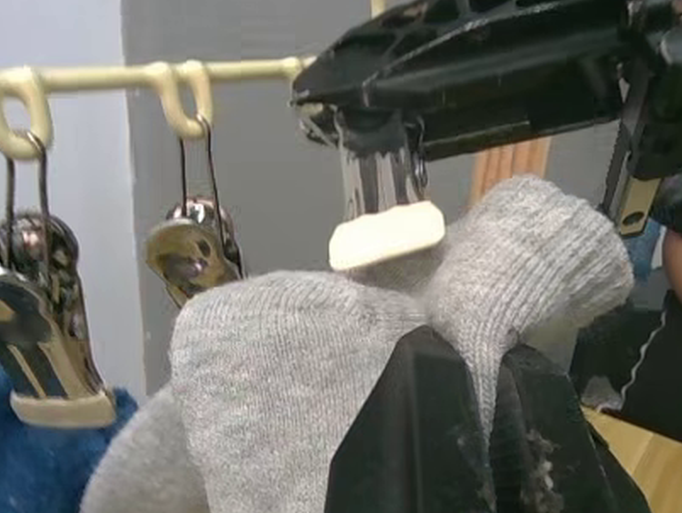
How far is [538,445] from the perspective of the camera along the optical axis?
6.8cm

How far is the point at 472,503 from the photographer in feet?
0.199

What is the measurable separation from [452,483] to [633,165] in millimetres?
104

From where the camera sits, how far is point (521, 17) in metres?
0.125

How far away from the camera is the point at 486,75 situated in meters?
0.126

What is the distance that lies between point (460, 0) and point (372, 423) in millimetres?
91

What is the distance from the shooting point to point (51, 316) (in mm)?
146

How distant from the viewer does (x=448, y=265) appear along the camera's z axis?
10.4cm

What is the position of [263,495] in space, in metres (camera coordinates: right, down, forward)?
(-0.011, 0.034, 0.094)

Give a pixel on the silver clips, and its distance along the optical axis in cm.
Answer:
[382, 221], 12.4 cm

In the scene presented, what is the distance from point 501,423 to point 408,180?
5.9 cm

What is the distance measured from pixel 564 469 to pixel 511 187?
0.181 feet

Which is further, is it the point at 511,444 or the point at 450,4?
the point at 450,4

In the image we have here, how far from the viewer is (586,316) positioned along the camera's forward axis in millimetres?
100

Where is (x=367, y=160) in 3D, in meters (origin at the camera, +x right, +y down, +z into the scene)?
(0.005, -0.018, 0.129)

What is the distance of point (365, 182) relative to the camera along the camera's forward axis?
0.128 meters

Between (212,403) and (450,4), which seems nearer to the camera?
(212,403)
